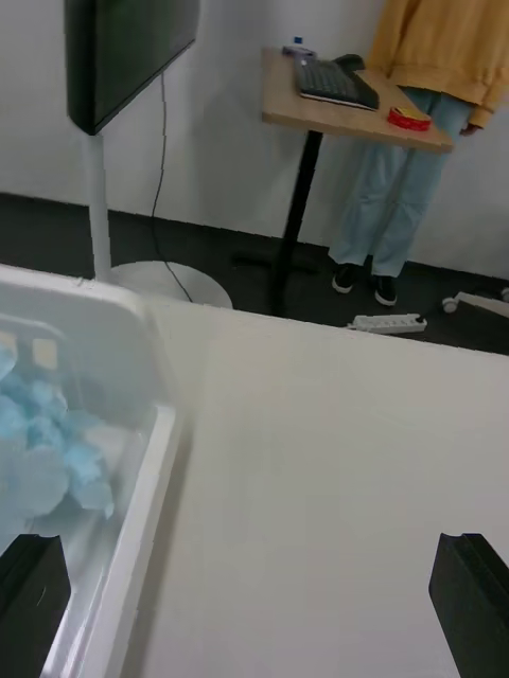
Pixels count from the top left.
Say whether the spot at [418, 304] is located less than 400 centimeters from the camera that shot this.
Yep.
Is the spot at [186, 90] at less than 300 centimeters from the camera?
Yep.
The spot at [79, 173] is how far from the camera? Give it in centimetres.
Roughly 186 centimeters.
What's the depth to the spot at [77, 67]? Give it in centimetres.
Roughly 59 centimeters.
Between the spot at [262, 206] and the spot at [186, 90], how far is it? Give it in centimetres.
Roughly 56 centimeters.
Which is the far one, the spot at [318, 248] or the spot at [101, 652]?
The spot at [318, 248].
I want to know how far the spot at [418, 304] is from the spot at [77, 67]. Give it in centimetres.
Roughly 162 centimeters.
